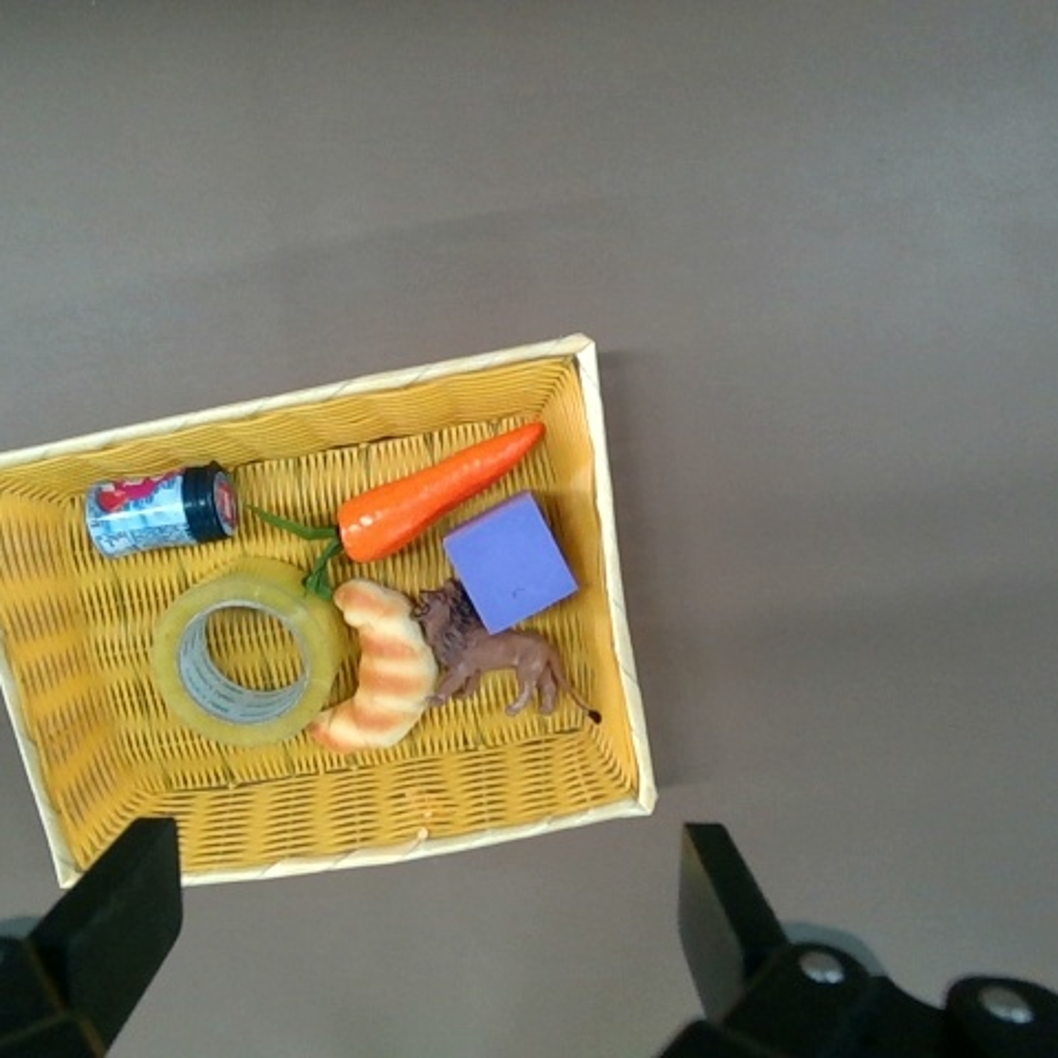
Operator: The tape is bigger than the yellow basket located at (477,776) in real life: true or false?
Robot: false
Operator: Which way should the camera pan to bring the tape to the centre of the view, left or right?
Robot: left
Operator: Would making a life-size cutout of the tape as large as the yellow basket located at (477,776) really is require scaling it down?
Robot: no
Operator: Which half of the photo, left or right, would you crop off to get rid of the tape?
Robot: left
